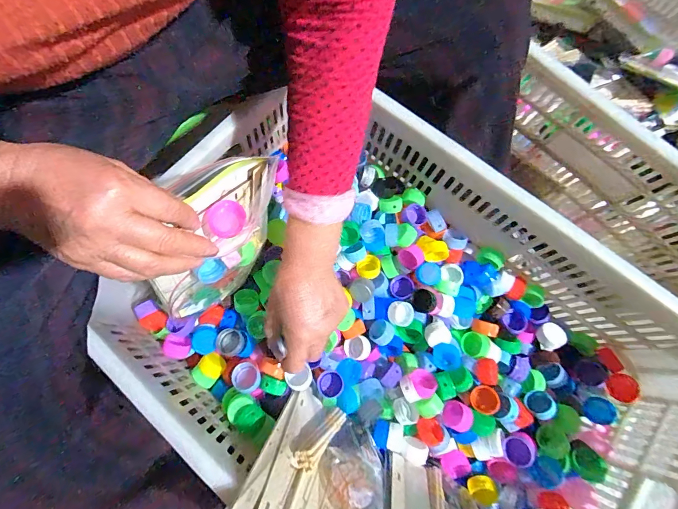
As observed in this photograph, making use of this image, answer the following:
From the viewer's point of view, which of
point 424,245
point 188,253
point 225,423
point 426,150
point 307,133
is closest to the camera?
point 188,253

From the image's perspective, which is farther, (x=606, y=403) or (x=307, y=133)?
(x=606, y=403)

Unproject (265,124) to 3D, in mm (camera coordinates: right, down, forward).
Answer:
(-98, -172, 461)

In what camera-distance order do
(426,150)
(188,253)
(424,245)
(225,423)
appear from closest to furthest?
(188,253)
(225,423)
(426,150)
(424,245)

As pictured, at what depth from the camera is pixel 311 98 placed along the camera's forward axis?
30.0 cm

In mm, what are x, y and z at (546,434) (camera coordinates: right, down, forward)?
(247, 215, 472)

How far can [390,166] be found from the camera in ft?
1.729

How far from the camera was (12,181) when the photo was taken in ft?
0.691

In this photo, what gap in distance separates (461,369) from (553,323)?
0.492 feet

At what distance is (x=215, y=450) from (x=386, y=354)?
0.810 feet

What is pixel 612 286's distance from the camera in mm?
422

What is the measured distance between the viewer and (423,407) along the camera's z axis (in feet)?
1.559

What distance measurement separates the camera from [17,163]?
211mm

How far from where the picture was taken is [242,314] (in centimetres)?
46.7

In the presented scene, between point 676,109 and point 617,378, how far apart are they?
43.0 cm

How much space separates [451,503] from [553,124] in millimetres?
509

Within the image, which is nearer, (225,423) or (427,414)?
(225,423)

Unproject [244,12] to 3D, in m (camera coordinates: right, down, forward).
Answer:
(-0.084, -0.216, 0.304)

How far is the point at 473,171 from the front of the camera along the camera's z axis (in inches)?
16.78

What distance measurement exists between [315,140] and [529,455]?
424mm

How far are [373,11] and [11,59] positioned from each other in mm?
235

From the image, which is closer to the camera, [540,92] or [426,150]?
[426,150]

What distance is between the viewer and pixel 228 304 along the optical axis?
476 mm
